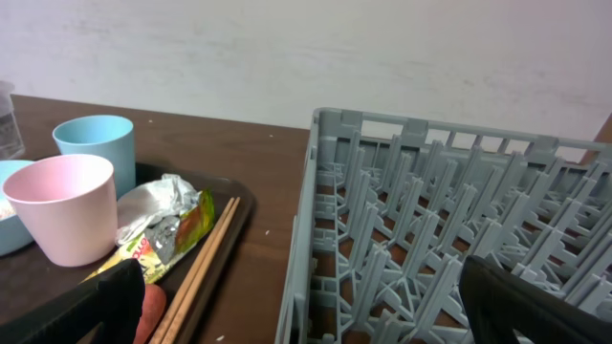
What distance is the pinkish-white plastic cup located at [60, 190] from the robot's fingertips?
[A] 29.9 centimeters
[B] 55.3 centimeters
[A] 29.9 centimeters
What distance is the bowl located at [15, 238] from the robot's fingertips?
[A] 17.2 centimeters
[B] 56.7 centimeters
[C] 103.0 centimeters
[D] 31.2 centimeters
[D] 31.2 centimeters
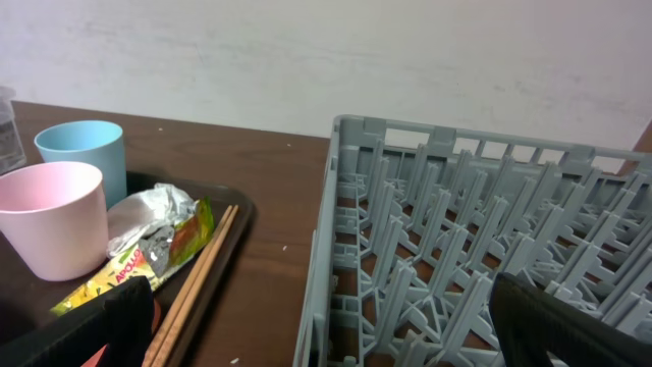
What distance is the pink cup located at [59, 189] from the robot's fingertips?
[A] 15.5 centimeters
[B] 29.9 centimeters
[B] 29.9 centimeters
